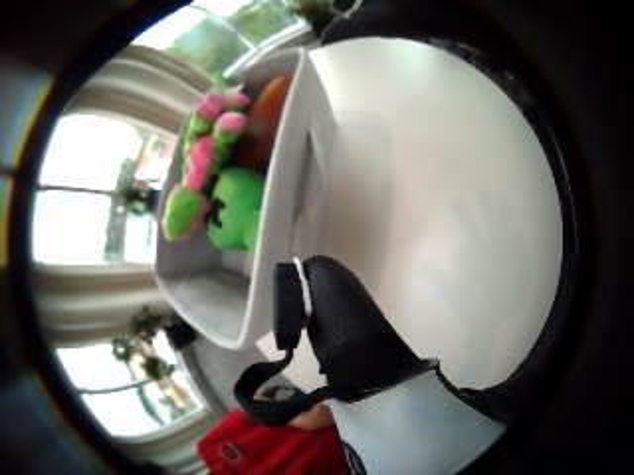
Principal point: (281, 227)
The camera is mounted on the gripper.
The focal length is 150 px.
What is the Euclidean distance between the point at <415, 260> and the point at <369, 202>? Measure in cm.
11.9 cm
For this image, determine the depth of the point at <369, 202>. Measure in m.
0.233 m
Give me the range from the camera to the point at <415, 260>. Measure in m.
0.184 m
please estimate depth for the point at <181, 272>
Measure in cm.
26.9 cm
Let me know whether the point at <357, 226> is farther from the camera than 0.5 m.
nope
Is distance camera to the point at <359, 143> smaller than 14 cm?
nope
